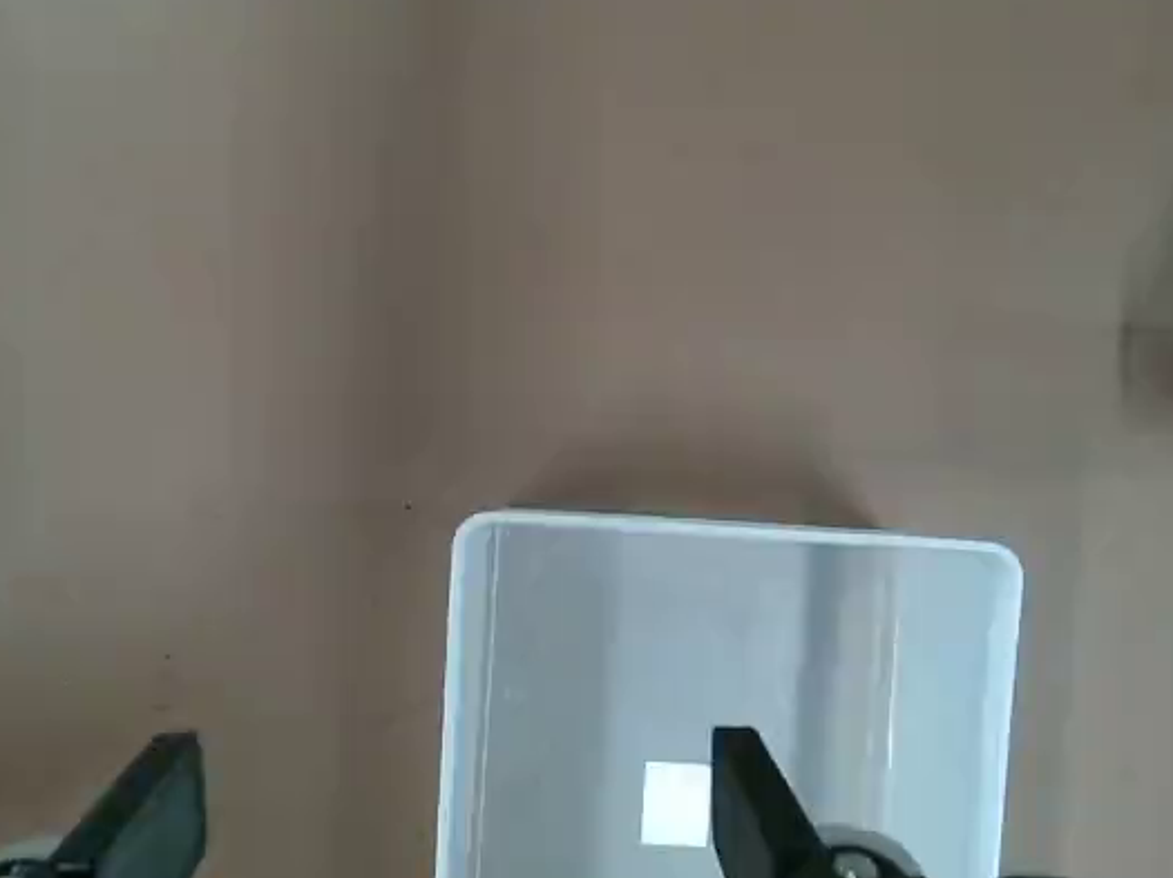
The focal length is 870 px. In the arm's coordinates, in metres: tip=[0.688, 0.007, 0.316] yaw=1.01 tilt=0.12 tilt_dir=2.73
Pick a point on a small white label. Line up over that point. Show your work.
Small white label: at (675, 787)
Spot straight below the gripper: (508, 534)
Offset right in the picture ≈ 0.088 m
Offset up in the picture ≈ -0.138 m
Picture right, in the arm's axes = (cos(yaw), sin(yaw)) = (cos(1.01), sin(1.01)) = (0.532, 0.847)
Picture up, in the arm's axes = (-sin(yaw), cos(yaw)) = (-0.847, 0.532)
Move = offset right × picture right + offset up × picture up = 0.088 × (0.532, 0.847) + (-0.138) × (-0.847, 0.532) = (0.164, 0.001) m
Target = tip + move = (0.688, 0.007) + (0.164, 0.001) = (0.852, 0.008) m
Length of the move = √(0.164² + 0.001²) = 0.164 m
Lined up already (within 0.02 m)? 0.164 ≥ 0.02, so no
